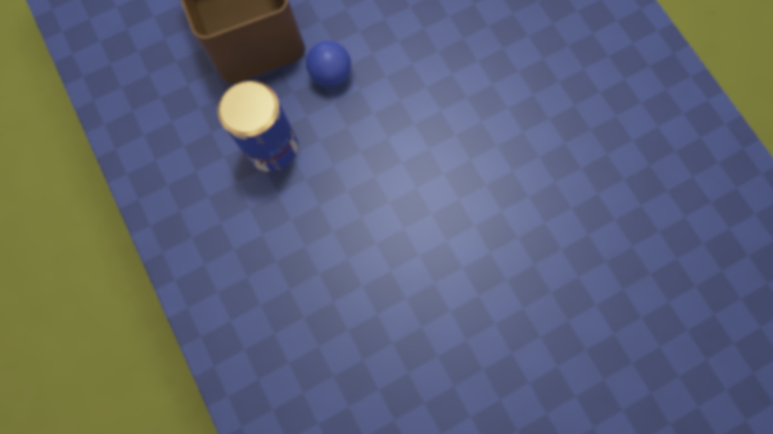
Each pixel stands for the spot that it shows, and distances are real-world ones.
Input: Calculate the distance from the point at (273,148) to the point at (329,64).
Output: Roughly 13.0 centimetres
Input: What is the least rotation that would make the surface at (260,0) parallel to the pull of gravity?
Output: Roughly 90 deg
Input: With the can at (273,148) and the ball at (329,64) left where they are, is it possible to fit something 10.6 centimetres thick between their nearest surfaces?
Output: No
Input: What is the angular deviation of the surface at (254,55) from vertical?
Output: Roughly 0 deg
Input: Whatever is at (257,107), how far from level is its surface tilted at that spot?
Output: Roughly 0 deg
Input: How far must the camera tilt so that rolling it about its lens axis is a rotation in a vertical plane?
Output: Roughly 73 deg
